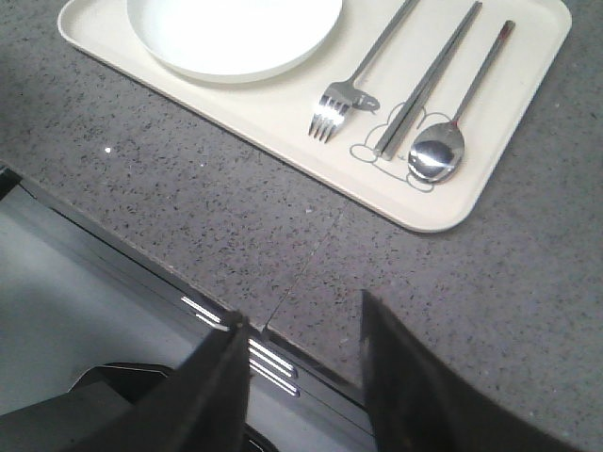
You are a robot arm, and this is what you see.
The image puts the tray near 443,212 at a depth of 32.4 centimetres.
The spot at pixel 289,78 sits 37.8 centimetres from the camera.
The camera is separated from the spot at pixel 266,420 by 90.8 centimetres.
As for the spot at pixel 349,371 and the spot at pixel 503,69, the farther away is the spot at pixel 503,69.
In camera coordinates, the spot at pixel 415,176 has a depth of 33.7 centimetres.
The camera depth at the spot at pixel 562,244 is 31.5 centimetres.
